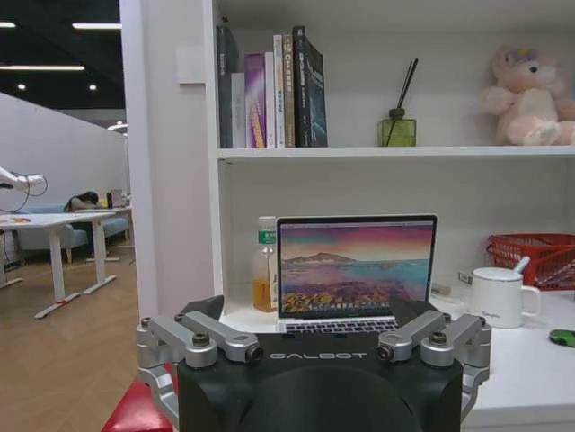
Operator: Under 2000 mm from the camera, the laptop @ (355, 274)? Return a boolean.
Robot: true
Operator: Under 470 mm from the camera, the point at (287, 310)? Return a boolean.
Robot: false
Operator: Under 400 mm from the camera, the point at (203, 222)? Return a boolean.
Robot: false
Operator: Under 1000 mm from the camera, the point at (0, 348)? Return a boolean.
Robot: false
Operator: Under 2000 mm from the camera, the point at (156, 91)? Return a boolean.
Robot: true
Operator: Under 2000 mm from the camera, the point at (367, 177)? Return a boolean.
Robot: true
